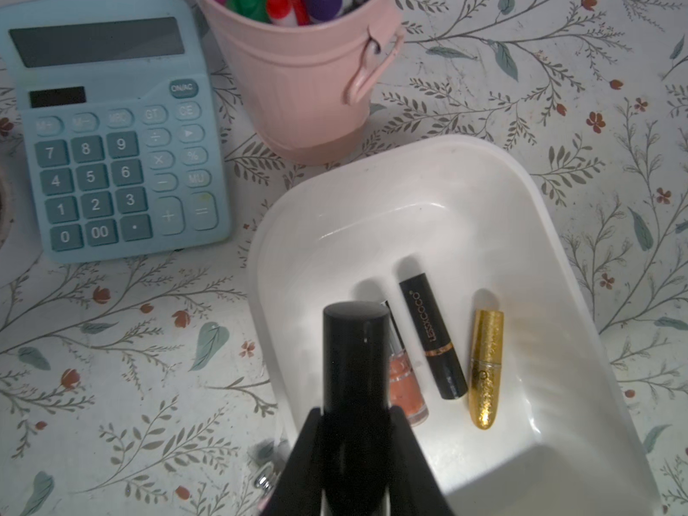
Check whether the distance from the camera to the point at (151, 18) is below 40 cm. Yes
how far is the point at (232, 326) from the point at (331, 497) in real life About 14.7 cm
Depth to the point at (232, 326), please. About 20.3 cm
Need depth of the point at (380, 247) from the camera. About 20.9 cm
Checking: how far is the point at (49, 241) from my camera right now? About 19.1 cm
